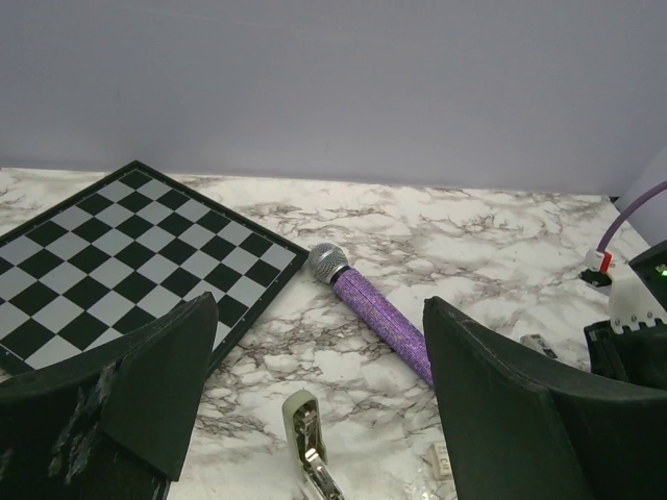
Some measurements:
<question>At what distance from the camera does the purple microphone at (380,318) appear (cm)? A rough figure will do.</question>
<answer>50</answer>
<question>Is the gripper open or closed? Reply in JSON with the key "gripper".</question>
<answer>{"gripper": "open"}</answer>
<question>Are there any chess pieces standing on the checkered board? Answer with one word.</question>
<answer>No</answer>
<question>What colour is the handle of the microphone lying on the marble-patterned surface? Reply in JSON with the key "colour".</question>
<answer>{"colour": "purple"}</answer>
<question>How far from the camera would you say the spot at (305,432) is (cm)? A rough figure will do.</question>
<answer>34</answer>
